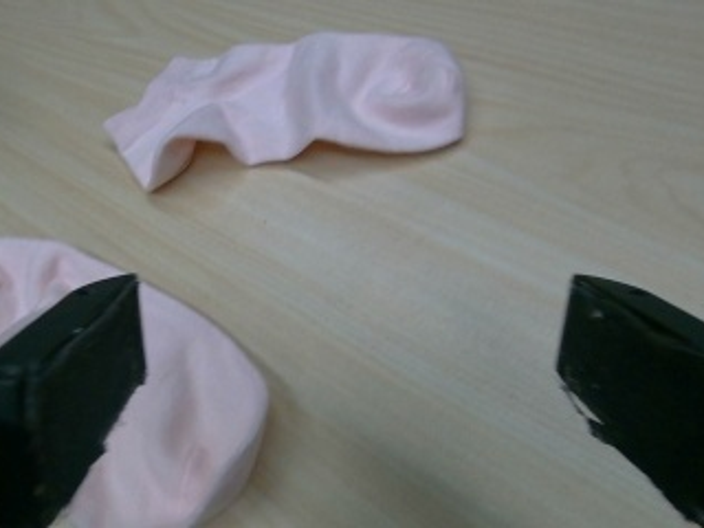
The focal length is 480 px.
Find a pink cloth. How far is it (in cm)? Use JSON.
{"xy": [353, 91], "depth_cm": 23.3}
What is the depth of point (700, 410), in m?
0.06
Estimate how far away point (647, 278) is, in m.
0.17
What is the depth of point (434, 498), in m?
0.14
